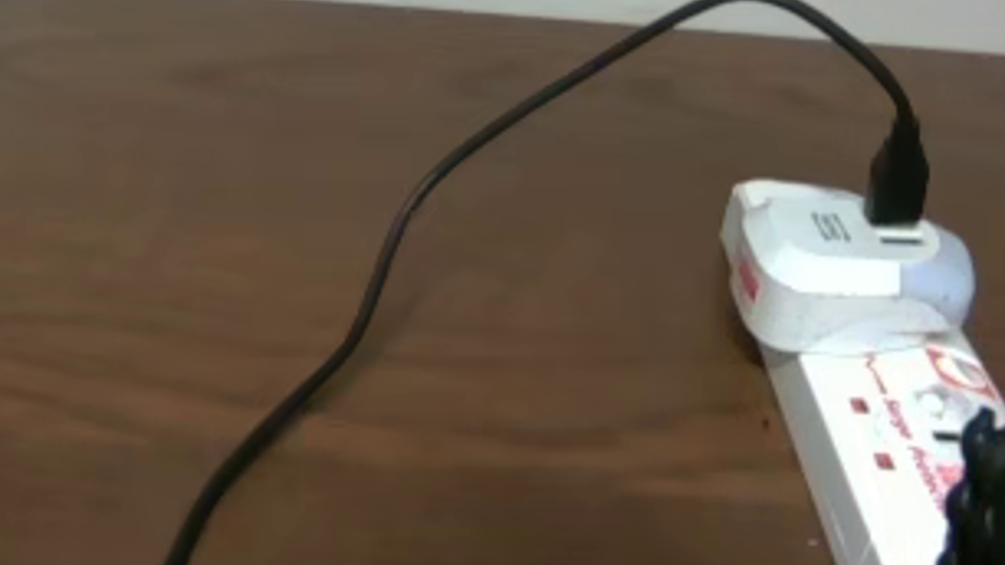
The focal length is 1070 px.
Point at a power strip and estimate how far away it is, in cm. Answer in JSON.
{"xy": [852, 290], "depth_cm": 32.4}
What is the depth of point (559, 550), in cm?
29.6
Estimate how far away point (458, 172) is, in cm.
46.7
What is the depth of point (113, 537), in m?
0.29
